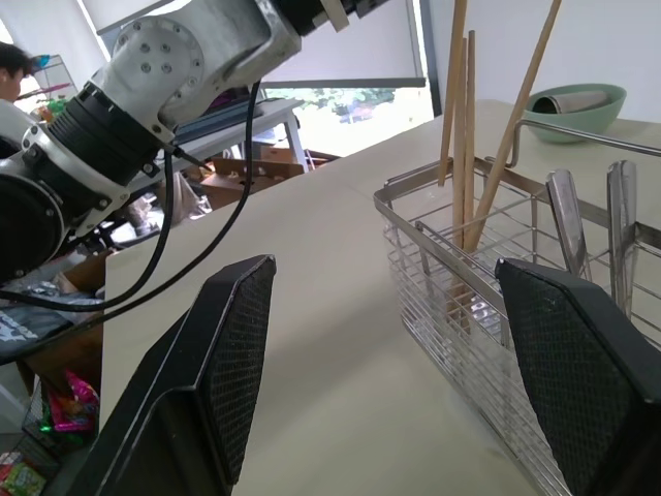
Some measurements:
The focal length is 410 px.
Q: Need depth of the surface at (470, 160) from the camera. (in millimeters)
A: 301 mm
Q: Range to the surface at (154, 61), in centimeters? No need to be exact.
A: 23 cm
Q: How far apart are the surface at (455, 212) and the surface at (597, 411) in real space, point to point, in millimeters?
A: 259 mm
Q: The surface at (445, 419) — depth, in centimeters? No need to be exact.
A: 30 cm
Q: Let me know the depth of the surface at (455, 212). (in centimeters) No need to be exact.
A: 31 cm
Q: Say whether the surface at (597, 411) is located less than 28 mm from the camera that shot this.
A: No
